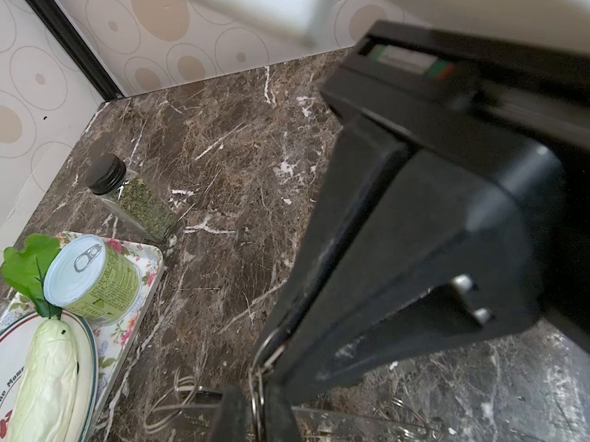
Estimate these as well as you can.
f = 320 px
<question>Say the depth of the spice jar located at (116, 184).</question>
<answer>Around 32.5 centimetres</answer>
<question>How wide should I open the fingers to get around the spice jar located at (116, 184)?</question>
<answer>Around 4.8 centimetres</answer>
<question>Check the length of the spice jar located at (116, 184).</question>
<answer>Around 11.5 centimetres</answer>
